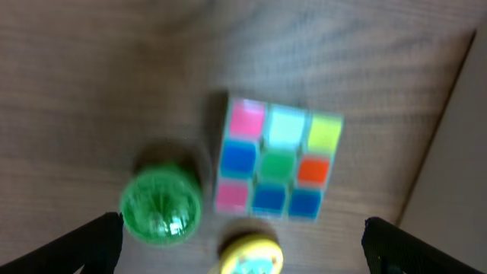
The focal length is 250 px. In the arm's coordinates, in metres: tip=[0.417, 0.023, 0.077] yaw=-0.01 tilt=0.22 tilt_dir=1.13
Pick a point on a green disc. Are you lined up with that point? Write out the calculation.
Green disc: pixel (161, 202)
Going straight down, the gripper lands at: (237, 192)
Offset right in the image ≈ -0.045 m
Offset up in the image ≈ -0.022 m
Image right, in the arm's axes = (cos(yaw), sin(yaw)) = (cos(-0.01), sin(-0.01)) = (1.000, -0.010)
Image up, in the arm's axes = (-sin(yaw), cos(yaw)) = (0.010, 1.000)
Move = offset right × image right + offset up × image up = -0.045 × (1.000, -0.010) + (-0.022) × (0.010, 1.000) = (-0.045, -0.022) m
New position = tip + move = (0.417, 0.023) + (-0.045, -0.022) = (0.372, 0.001) m
Length of the move = √((-0.045)² + (-0.022)²) = 0.050 m
Lined up (within 0.02 m)? 0.050 ≥ 0.02, so no
